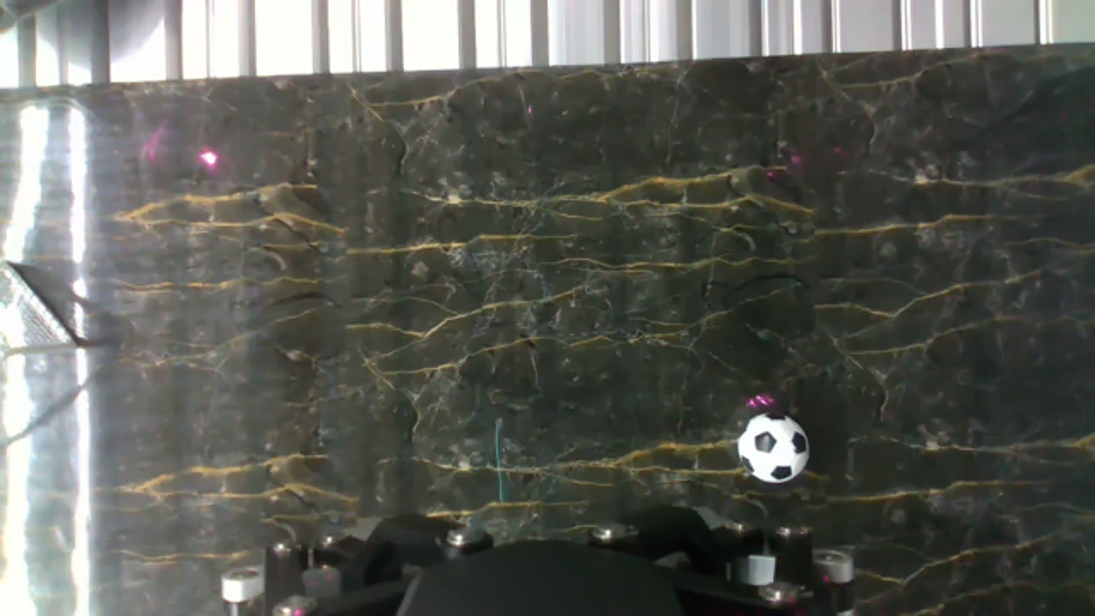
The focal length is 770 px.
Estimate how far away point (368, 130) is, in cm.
42.5
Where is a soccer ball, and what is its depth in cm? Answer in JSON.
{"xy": [774, 445], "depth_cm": 39.6}
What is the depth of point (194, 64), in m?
0.42
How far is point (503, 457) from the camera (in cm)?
42.6
